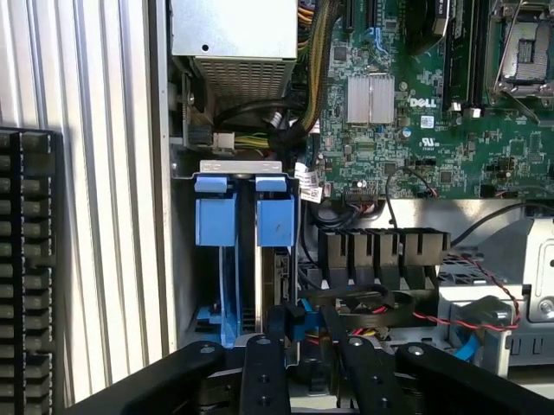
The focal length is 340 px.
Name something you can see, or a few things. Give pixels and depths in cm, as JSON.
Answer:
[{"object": "disk", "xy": [279, 260], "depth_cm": 20.0}]

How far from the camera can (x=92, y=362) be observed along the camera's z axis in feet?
1.184

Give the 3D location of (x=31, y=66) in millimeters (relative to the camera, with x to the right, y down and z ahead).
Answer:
(-232, -138, 319)

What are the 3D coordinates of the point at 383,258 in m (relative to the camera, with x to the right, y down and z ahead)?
(0.083, 0.036, 0.264)

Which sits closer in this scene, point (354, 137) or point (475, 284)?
point (475, 284)

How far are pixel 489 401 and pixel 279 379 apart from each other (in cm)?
4.8

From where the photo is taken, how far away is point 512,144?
0.340 meters

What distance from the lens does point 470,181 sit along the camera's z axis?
34.2cm

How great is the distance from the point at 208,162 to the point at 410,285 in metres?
0.183

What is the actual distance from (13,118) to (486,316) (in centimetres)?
43.3

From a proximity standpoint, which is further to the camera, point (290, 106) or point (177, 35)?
point (290, 106)

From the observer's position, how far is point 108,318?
14.12 inches

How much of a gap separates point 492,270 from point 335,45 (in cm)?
25.1

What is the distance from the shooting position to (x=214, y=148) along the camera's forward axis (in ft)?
0.766

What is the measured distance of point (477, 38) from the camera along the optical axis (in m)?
0.311

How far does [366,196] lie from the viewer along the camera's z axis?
33.1cm

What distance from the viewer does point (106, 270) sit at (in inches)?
13.81

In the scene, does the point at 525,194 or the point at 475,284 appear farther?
the point at 525,194
